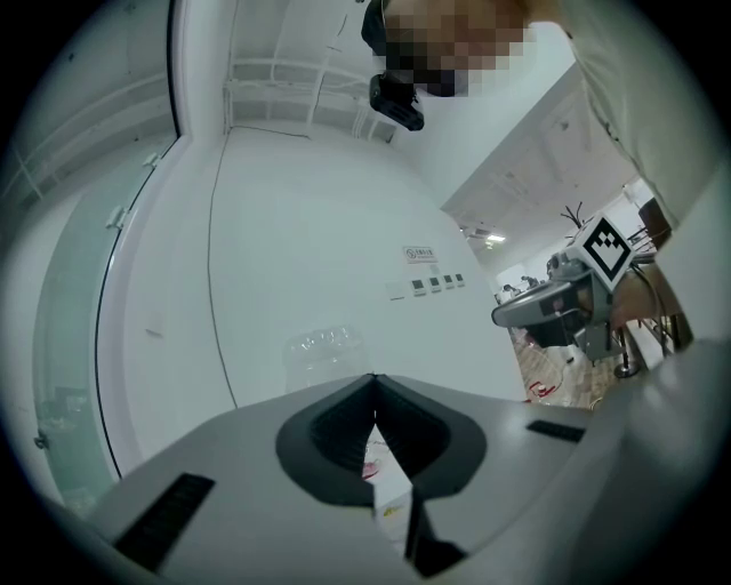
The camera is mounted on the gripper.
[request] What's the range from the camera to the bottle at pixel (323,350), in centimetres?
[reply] 41.3 centimetres.
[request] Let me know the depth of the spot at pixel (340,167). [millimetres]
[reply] 1134 millimetres.
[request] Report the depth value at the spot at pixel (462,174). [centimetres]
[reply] 119.0 centimetres.
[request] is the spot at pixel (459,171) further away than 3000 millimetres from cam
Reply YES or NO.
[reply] NO.
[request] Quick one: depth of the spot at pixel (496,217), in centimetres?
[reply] 409.4 centimetres.
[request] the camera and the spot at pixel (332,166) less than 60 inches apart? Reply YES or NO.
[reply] YES.
